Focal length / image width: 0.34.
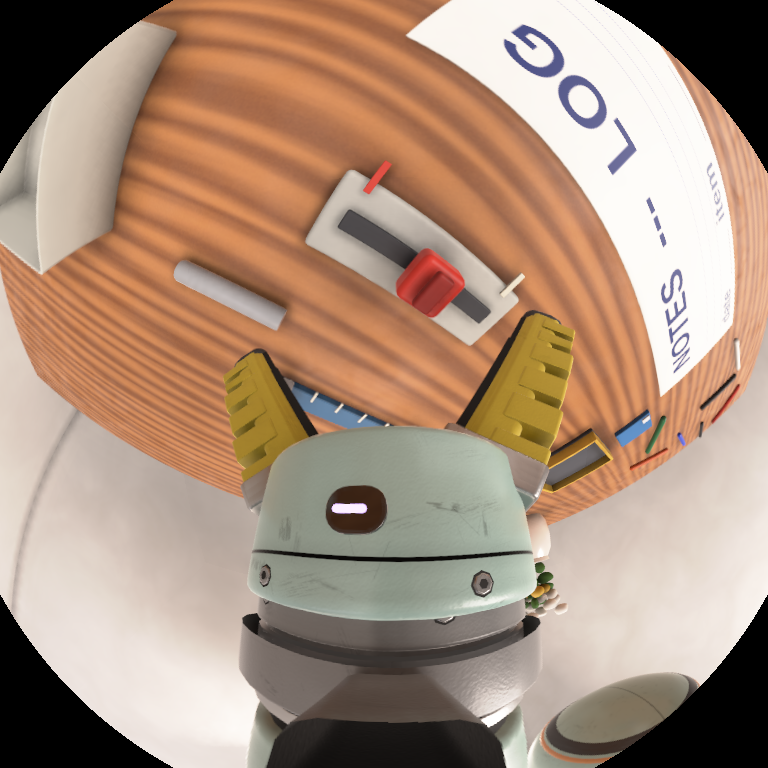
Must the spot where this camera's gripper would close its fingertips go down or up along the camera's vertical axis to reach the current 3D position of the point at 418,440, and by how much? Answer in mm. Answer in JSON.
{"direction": "down", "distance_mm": 24}

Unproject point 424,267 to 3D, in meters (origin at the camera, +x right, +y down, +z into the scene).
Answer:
(0.019, -0.053, 0.112)

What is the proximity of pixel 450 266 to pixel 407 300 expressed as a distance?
2.7 centimetres

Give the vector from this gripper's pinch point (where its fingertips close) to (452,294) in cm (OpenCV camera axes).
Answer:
(2.9, -3.0, 0.3)

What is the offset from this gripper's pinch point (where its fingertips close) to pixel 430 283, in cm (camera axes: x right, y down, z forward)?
(1.7, -3.1, -0.5)

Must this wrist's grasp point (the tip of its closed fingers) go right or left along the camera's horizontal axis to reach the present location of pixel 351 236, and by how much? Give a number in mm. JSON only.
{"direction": "left", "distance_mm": 22}

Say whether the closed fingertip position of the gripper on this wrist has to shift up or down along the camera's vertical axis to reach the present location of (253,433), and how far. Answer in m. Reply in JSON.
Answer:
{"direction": "down", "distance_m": 0.029}

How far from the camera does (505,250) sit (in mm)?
134

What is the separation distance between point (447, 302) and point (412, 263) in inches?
1.03

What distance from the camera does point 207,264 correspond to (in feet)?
0.456

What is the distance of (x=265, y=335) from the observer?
18.3cm

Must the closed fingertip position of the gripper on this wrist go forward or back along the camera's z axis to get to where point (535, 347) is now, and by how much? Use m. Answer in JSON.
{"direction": "back", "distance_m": 0.039}

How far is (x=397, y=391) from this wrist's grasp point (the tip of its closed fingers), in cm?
10.9

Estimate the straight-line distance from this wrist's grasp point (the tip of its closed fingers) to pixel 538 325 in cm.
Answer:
6.3

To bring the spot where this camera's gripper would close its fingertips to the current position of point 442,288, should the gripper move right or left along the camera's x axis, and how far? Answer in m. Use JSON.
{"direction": "right", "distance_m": 0.023}

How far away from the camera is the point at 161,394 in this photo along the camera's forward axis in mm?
237

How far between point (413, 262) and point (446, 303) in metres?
0.026

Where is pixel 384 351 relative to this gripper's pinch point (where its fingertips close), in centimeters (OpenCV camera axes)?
(-0.4, -1.0, 7.6)

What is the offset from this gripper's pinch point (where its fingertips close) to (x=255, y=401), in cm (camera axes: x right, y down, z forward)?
(-4.9, 2.0, -3.2)

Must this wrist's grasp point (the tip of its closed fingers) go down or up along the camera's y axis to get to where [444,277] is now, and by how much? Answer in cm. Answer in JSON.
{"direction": "up", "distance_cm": 3.3}
